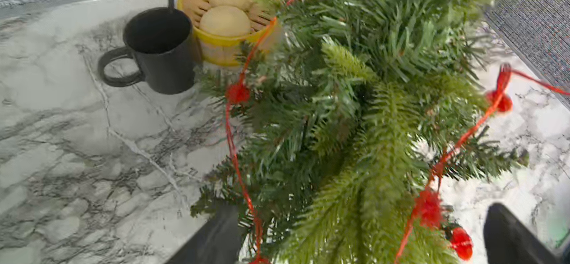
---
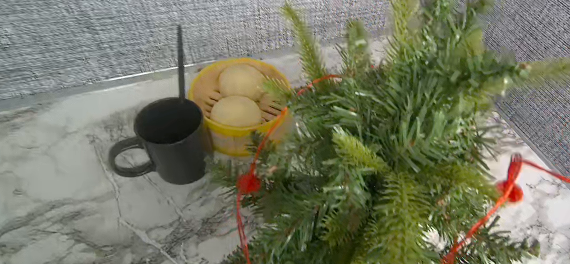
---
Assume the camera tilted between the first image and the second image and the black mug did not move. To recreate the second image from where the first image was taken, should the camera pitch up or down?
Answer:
up
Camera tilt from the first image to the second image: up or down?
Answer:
up
